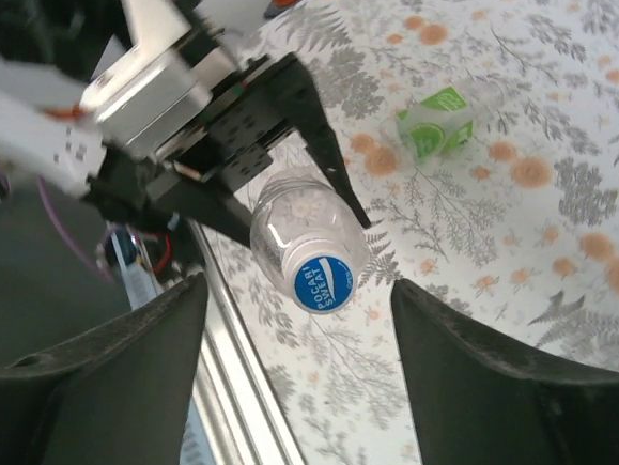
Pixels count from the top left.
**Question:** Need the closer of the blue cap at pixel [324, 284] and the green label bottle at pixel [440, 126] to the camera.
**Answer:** the blue cap

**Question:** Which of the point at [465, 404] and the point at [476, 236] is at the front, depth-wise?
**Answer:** the point at [465, 404]

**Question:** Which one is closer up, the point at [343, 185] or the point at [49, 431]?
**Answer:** the point at [49, 431]

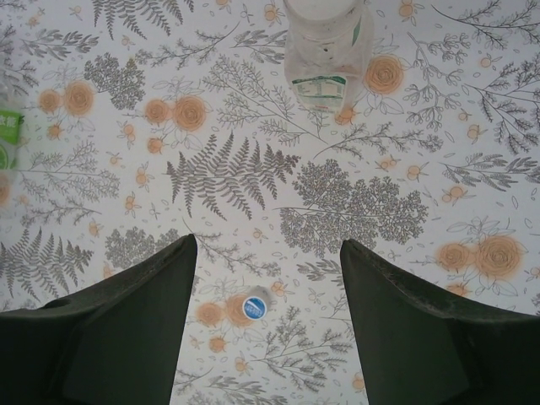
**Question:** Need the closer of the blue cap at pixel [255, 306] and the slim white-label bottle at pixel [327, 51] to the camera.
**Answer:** the slim white-label bottle

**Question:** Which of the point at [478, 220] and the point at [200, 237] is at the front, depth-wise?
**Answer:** the point at [478, 220]

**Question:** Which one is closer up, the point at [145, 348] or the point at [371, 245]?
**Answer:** the point at [145, 348]

